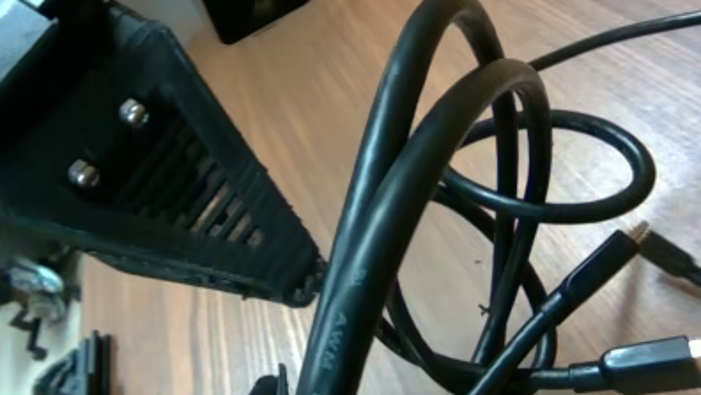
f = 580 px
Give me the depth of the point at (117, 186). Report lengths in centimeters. 15.2
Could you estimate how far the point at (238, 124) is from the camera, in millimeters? 574
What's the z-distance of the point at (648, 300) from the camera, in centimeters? 26.5
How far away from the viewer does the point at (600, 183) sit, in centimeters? 30.5
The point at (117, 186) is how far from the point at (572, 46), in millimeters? 295
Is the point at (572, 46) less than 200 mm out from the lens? No.
